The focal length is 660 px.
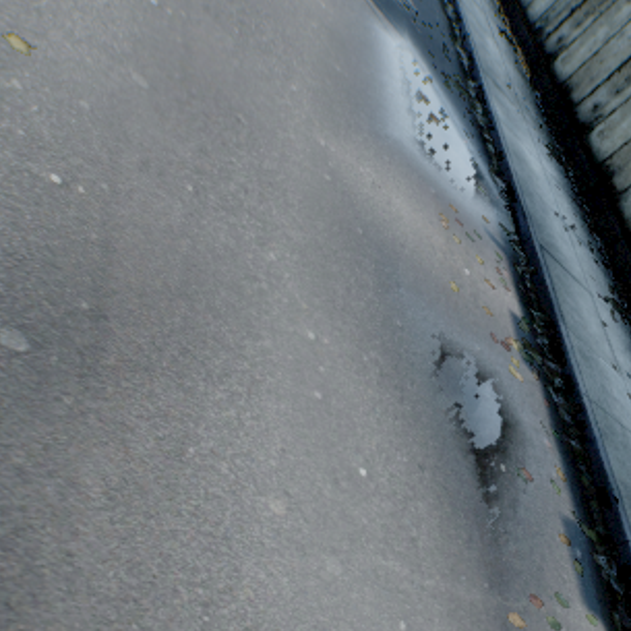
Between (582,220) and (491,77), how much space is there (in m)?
3.46

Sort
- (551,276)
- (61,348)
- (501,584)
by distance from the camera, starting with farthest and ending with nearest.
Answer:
(551,276), (501,584), (61,348)

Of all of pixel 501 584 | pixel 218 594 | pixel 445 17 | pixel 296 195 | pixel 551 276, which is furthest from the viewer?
pixel 445 17

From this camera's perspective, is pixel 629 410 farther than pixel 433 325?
Yes

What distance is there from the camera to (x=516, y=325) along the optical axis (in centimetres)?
737

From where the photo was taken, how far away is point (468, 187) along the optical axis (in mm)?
9164

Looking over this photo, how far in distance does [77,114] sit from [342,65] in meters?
4.72

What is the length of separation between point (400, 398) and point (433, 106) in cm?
661

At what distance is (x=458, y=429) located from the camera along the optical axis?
16.6 ft

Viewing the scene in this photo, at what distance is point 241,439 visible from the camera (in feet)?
11.2

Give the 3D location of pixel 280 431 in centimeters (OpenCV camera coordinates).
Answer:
(-19, 66, 367)

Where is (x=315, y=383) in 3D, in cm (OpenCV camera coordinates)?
(1, 45, 416)

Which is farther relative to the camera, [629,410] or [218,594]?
[629,410]

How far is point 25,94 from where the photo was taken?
4.02 meters

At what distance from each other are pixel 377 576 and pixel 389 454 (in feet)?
3.14

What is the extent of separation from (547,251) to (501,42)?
1040 cm

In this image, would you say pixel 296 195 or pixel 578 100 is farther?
pixel 578 100

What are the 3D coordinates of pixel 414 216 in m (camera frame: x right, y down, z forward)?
(1.05, -0.96, 7.12)

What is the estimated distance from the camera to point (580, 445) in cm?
654

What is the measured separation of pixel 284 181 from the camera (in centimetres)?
554

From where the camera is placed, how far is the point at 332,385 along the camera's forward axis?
4271 mm

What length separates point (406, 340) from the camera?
5356 mm

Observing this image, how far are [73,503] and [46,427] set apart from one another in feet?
1.14
